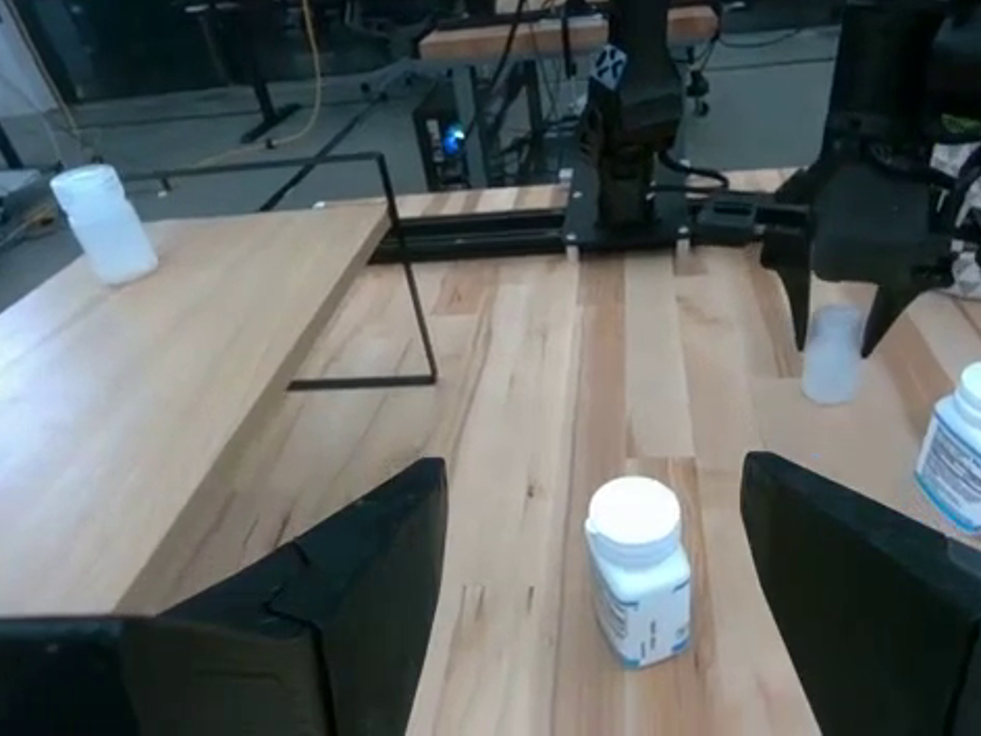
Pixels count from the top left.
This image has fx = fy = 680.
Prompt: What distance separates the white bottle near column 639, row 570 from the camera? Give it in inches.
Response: That's 11.3in.

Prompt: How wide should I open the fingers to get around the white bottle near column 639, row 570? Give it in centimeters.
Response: My estimate is 4.1cm.

